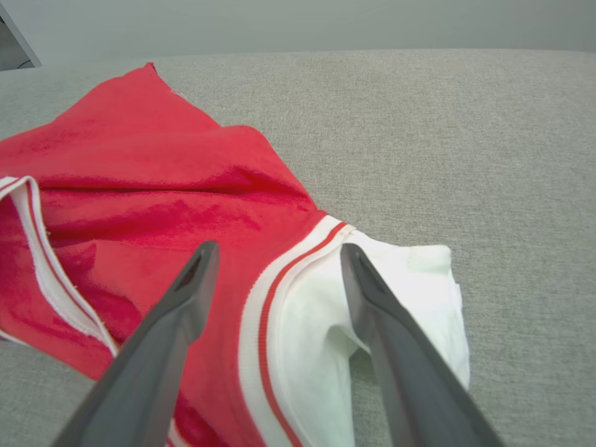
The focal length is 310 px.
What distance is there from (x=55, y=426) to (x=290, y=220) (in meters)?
0.157

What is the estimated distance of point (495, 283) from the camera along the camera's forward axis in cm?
16.1

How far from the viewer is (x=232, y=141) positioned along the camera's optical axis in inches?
7.88

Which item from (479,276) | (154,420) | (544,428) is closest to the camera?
(154,420)

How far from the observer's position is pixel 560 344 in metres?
0.144

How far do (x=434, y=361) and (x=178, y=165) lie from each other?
176 millimetres

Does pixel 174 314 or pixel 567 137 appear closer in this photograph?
pixel 174 314

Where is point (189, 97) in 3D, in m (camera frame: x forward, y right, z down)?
(0.280, -0.103, -0.120)

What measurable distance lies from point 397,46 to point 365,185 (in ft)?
1.430

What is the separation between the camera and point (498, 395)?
0.434 feet

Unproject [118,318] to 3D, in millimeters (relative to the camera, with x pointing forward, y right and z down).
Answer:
(145, -91, 49)

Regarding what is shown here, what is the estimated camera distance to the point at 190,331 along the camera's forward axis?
78 mm

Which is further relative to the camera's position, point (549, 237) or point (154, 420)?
point (549, 237)

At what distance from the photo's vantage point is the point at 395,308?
0.080 meters

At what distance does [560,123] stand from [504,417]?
221 millimetres

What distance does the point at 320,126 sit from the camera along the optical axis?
0.240 metres

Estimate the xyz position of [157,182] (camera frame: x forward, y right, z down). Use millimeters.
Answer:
(185, -89, -26)

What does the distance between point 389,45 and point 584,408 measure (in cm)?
54.3

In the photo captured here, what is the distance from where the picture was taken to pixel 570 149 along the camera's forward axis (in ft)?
0.723

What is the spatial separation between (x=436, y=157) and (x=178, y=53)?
0.589 metres

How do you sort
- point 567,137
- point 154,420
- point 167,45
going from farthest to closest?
1. point 167,45
2. point 567,137
3. point 154,420

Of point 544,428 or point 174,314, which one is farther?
point 544,428

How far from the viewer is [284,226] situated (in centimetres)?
18.1
